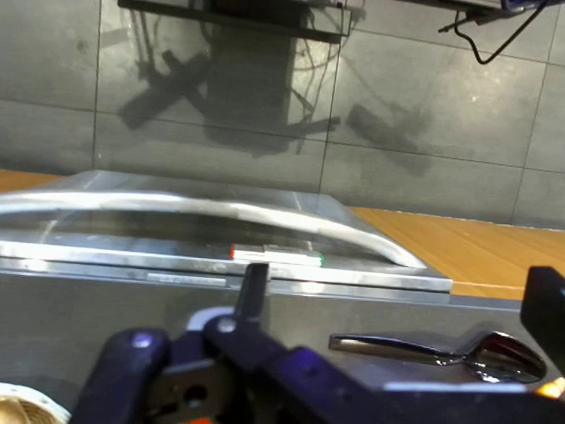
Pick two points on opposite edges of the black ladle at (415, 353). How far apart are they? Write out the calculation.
Real size ≈ 21.0 cm
Edges: (342, 351), (541, 358)
Apparent size = √((541 - 342)² + (358 - 351)²) = 199 px
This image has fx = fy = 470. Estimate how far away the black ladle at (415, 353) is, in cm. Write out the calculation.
Depth = focal length × real size / apparent size = 470 × 21.0 / 199 = 49.6 cm
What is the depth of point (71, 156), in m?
1.267
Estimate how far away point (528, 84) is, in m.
1.401
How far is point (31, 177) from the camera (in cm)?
115.2
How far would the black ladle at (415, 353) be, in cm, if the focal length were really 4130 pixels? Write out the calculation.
Depth = focal length × real size / apparent size = 4130 × 21.0 / 199 = 435.8 cm
